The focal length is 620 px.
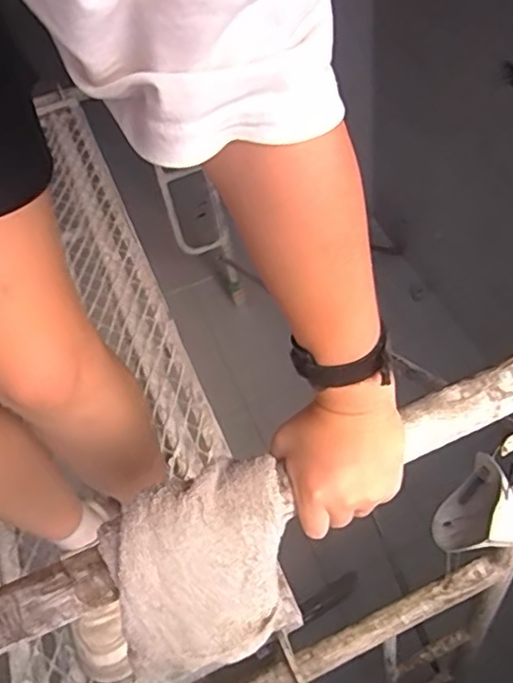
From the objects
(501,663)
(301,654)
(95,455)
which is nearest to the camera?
(95,455)

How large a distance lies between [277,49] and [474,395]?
32.6 centimetres

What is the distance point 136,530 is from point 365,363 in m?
0.189

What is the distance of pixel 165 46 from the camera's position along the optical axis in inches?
9.14

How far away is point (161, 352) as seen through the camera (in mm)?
1252

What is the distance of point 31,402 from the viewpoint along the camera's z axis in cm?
52.2

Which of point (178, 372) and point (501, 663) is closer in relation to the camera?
point (178, 372)

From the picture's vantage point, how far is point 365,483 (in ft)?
1.393

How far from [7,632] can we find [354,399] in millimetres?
276

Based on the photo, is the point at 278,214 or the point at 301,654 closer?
the point at 278,214

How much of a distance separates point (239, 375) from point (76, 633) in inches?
69.91

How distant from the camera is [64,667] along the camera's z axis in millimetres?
892

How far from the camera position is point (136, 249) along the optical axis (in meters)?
1.481

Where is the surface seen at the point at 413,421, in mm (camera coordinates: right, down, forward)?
(122, 62, 470)

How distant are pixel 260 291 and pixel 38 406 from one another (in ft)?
6.877

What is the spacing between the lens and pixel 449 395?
1.570 feet

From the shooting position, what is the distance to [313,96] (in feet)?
0.863

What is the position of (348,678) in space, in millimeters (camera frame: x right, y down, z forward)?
(284, 1039, 1860)

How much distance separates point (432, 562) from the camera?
1.452m

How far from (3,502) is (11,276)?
0.330 metres

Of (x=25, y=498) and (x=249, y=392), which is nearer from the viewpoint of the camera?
(x=25, y=498)

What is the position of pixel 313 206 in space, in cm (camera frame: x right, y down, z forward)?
(2.8, -6.4, 29.7)

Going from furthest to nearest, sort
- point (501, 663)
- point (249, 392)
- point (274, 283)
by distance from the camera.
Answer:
point (249, 392) → point (501, 663) → point (274, 283)
